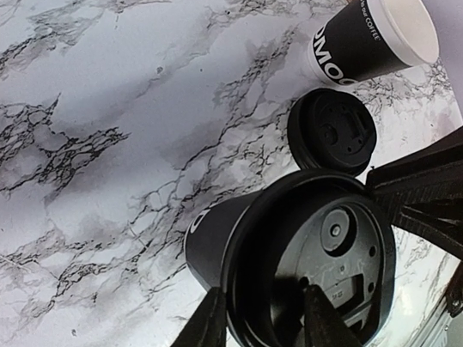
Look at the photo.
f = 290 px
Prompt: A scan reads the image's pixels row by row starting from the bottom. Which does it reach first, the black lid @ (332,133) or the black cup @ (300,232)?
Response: the black cup

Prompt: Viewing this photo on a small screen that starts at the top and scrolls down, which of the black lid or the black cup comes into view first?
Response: the black lid

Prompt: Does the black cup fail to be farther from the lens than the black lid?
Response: yes

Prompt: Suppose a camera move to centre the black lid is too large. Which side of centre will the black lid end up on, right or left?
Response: left

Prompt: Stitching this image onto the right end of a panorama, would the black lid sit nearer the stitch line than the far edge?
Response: no

